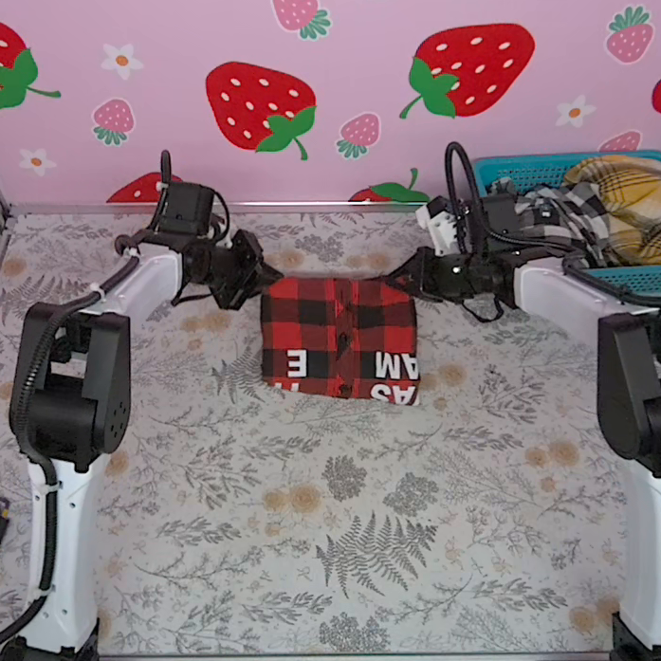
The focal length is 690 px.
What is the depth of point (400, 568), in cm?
85.0
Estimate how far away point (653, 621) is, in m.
0.643
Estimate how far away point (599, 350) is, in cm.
61.4
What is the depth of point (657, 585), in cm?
63.1
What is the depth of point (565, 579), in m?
0.840
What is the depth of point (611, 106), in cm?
111.7
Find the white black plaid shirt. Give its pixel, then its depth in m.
(571, 215), 1.100 m
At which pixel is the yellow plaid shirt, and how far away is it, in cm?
(651, 210), 108.6 cm
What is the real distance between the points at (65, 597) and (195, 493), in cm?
28.2
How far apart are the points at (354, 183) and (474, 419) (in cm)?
47.0
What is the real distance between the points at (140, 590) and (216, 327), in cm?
39.3
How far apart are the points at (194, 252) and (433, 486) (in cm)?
43.9
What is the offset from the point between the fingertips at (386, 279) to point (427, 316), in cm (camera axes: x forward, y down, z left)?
5.4, 5.8, -7.1
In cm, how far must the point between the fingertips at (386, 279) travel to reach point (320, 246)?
18.2
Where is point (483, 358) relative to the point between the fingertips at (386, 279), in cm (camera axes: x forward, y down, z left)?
0.6, 11.8, -14.6
